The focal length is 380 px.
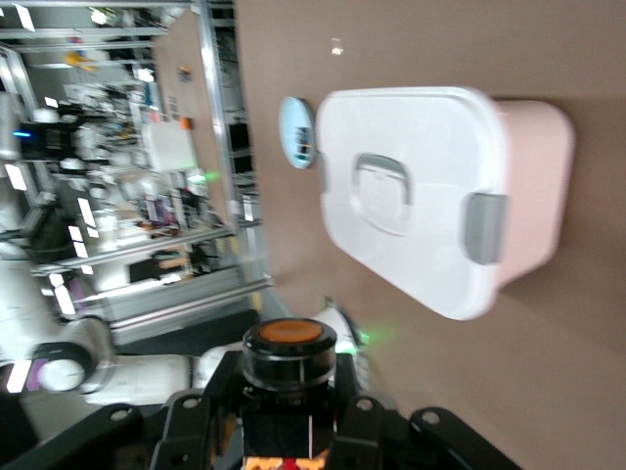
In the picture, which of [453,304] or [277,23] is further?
[277,23]

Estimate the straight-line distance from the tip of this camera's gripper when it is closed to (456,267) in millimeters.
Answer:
261

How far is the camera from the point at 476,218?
0.34 metres

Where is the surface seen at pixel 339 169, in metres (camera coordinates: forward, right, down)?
(0.544, 0.035, -0.096)

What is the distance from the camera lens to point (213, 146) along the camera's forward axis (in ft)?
7.08

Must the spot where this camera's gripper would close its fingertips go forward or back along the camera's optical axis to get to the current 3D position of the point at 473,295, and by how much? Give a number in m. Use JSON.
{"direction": "forward", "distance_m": 0.202}

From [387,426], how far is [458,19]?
0.53 metres

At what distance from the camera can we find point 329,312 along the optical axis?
1046 mm

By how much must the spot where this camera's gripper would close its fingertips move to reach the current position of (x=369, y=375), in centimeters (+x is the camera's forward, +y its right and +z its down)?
(80.3, 14.8, 29.5)

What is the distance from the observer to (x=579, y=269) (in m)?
0.42

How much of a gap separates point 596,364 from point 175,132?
276.1cm

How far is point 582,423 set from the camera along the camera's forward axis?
0.46m

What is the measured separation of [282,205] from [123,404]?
46.63 inches

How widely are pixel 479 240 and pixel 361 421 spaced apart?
27.3 cm

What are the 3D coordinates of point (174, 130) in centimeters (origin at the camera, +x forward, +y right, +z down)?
(268.6, -100.4, -75.4)

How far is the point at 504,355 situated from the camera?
0.55 metres

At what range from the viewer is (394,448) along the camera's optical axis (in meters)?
0.10

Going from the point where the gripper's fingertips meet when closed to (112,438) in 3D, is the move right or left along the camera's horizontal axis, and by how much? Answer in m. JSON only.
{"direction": "left", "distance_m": 0.043}

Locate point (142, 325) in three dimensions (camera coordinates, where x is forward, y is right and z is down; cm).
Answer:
(140.8, -64.8, 33.2)

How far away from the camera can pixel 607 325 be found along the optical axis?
40.7 centimetres

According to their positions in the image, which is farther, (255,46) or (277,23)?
(255,46)

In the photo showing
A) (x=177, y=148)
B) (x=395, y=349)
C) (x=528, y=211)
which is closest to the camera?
(x=528, y=211)

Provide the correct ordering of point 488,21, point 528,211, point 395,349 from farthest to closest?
point 395,349, point 488,21, point 528,211

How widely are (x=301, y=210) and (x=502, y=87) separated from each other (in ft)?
2.42

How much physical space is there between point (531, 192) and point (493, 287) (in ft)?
0.33

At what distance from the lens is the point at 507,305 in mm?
523

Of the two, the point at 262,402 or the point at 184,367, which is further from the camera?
the point at 184,367
